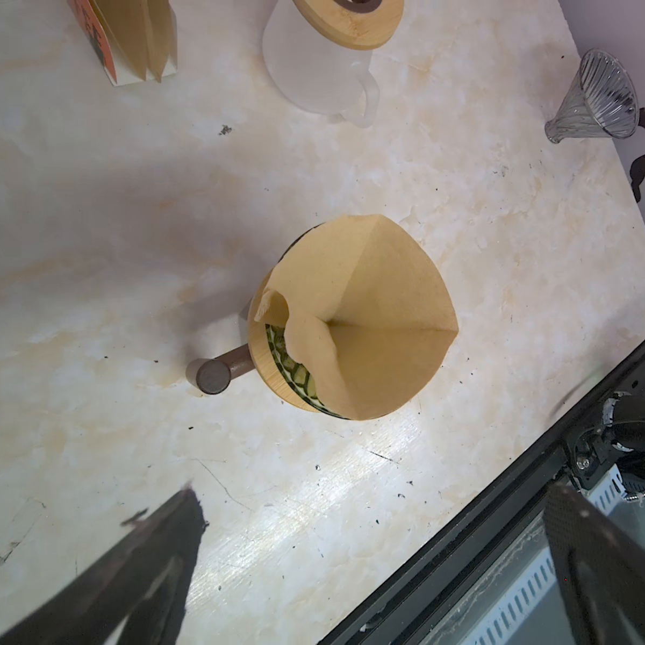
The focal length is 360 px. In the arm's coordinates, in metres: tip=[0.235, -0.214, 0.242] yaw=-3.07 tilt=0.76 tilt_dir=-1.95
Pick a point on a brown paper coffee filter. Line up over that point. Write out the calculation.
Brown paper coffee filter: pixel (374, 319)
Spot straight below the gripper: (262, 426)
Offset right in the image ≈ 0.050 m
Offset up in the image ≈ 0.070 m
Image right, in the arm's axes = (cos(yaw), sin(yaw)) = (cos(-3.07), sin(-3.07)) = (-0.997, -0.072)
Image up, in the arm's axes = (-sin(yaw), cos(yaw)) = (0.072, -0.997)
Move = offset right · image right + offset up · image up = 0.050 · (-0.997, -0.072) + 0.070 · (0.072, -0.997) = (-0.045, -0.073) m
New position = tip + move = (0.235, -0.214) + (-0.045, -0.073) = (0.190, -0.287) m
Distance to move = √((-0.045)² + (-0.073)²) = 0.086 m
Already lined up (within 0.02 m)? 0.086 ≥ 0.02, so no
